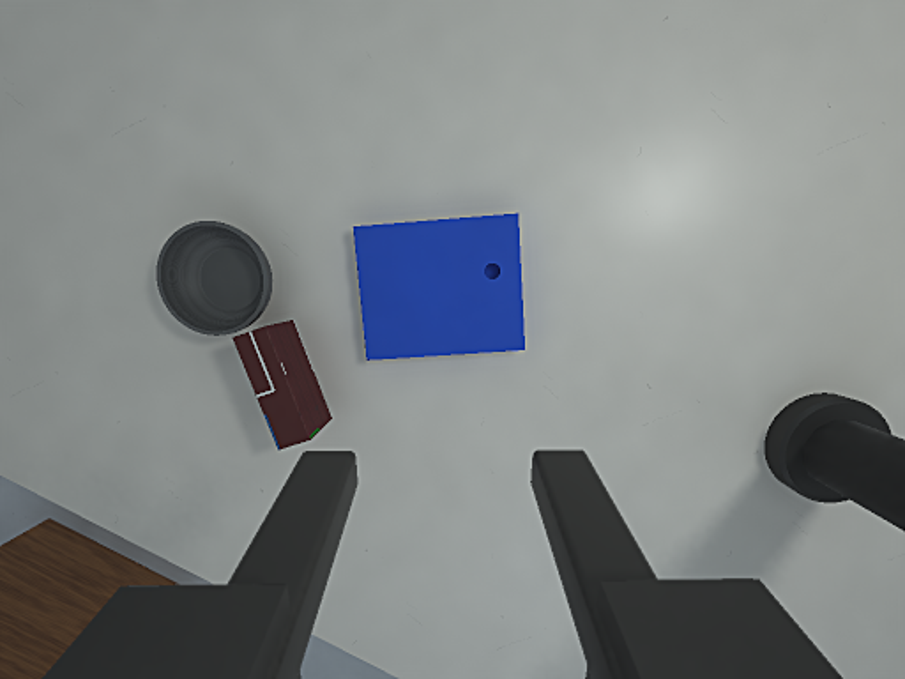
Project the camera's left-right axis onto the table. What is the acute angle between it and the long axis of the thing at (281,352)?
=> roughly 71°
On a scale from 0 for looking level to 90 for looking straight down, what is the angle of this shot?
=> roughly 82°
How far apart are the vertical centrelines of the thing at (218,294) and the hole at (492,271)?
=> roughly 220 millimeters
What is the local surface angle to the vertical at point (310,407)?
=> roughly 0°
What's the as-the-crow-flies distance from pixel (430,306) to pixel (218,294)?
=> roughly 182 millimeters
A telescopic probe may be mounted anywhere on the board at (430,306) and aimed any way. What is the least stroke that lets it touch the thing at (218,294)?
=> roughly 68 millimeters
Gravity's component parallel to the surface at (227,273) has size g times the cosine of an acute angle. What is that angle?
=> roughly 90°
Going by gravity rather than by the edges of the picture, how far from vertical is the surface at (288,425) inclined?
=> roughly 90°
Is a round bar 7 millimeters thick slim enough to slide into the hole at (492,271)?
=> yes
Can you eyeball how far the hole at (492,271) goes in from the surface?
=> roughly 10 millimeters
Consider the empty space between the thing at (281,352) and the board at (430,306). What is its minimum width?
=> roughly 52 millimeters
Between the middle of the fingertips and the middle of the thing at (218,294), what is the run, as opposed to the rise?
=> roughly 200 millimeters
